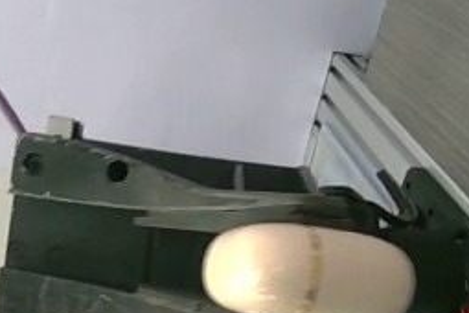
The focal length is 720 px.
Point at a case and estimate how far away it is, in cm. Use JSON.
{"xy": [309, 277], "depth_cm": 15.5}
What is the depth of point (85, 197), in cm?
23.1
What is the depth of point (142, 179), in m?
0.22
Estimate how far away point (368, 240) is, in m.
0.17
